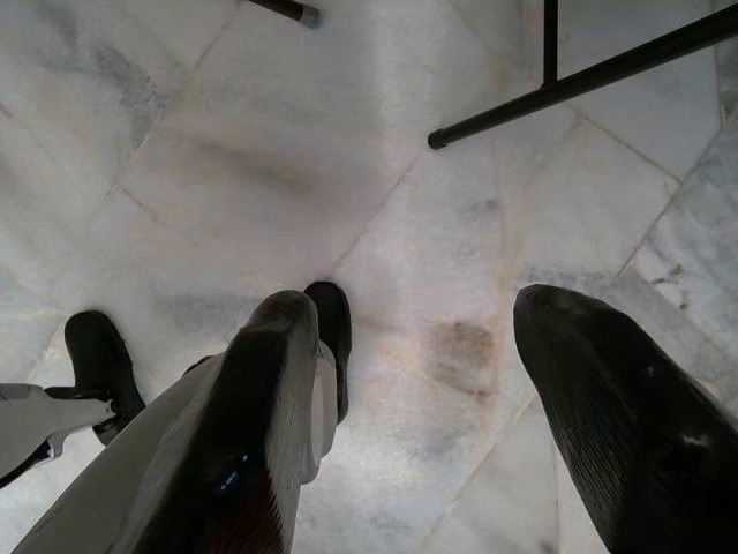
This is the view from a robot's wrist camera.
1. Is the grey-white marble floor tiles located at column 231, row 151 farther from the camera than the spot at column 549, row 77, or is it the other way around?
The grey-white marble floor tiles located at column 231, row 151 is further away.
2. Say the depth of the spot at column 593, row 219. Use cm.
Somewhere near 64.4 cm.
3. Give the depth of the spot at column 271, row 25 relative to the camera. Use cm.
Around 63.5 cm.
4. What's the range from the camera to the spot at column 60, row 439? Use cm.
It's 52.6 cm away.
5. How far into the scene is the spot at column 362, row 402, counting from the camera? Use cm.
The depth is 65.2 cm.
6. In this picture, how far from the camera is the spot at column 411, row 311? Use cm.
64.5 cm from the camera.
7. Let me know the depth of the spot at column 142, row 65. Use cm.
I'd estimate 64.3 cm.
